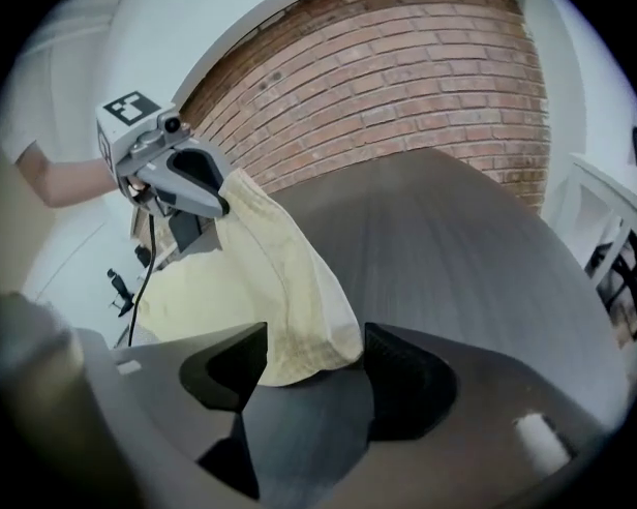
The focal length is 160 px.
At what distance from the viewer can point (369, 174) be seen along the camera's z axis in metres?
0.40

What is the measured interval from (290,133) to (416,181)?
0.52m

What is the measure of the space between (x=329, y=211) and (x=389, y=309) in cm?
23.3

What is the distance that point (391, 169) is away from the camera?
367mm

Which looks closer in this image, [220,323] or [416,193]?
[220,323]

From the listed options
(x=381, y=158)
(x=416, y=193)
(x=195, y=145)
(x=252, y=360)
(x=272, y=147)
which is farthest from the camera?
(x=272, y=147)

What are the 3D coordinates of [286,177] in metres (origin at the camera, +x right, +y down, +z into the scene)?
(-0.143, -0.350, 0.659)

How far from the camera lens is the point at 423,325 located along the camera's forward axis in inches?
3.89

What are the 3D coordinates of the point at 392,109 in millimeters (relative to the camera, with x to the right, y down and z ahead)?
(251, -480, 375)

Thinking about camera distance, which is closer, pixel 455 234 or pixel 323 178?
pixel 455 234

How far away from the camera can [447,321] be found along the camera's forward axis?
0.09 metres

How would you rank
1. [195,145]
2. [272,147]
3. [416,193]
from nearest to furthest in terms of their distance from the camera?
[195,145]
[416,193]
[272,147]

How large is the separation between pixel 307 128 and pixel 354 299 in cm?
63.0

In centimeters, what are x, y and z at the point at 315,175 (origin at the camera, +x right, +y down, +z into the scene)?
(-1.0, -33.6, 62.0)

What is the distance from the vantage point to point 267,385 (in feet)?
0.32

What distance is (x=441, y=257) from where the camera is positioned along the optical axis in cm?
13.2

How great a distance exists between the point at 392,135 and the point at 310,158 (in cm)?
32.4

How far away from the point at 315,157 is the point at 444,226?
56.6 centimetres

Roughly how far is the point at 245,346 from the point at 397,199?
282mm

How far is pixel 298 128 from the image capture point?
1.641 ft

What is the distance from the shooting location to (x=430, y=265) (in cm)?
13.1

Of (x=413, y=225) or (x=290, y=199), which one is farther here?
(x=290, y=199)

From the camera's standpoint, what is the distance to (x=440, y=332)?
8.9cm
